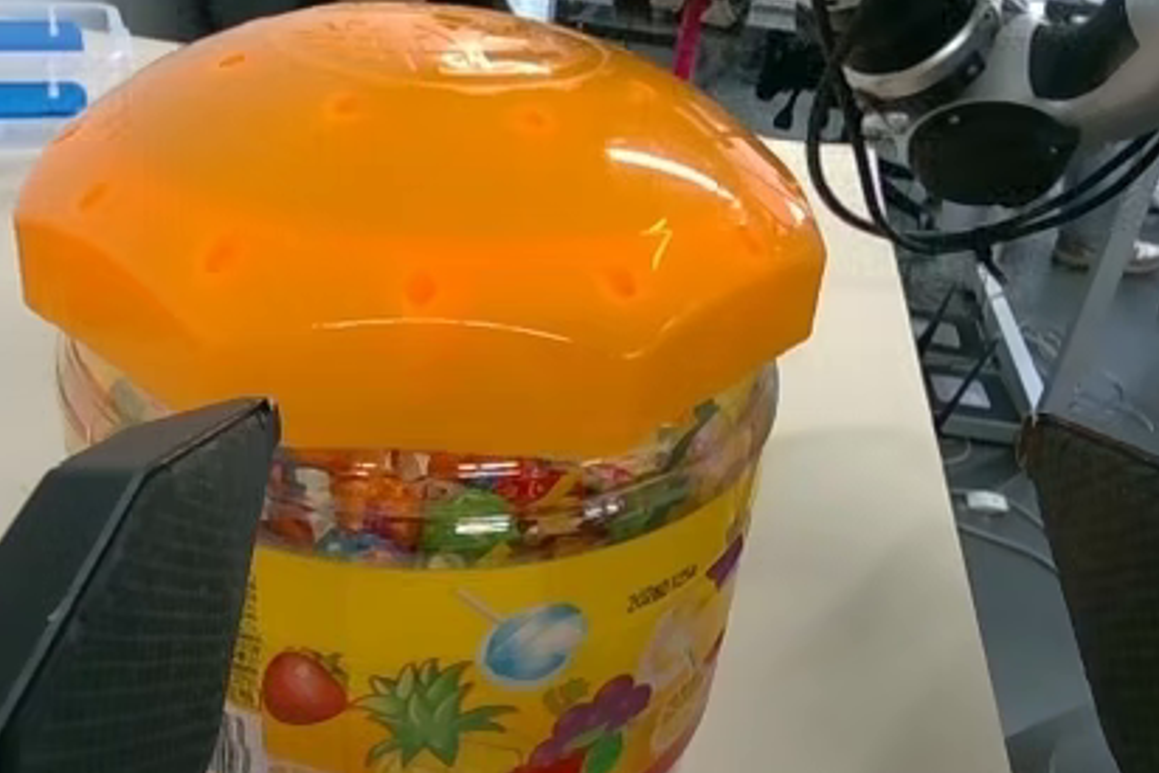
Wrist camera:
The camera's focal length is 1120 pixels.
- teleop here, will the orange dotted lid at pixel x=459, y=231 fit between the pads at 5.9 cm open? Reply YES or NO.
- NO
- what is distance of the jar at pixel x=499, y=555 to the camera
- About 15.6 cm from the camera.
